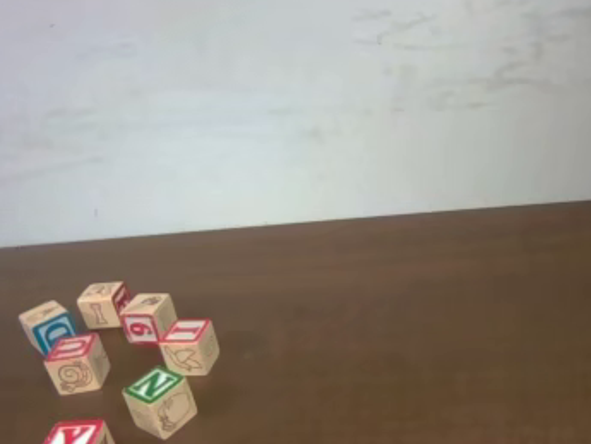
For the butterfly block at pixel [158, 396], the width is 4.2 cm.
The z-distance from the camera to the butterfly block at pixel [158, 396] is 34.3 cm.
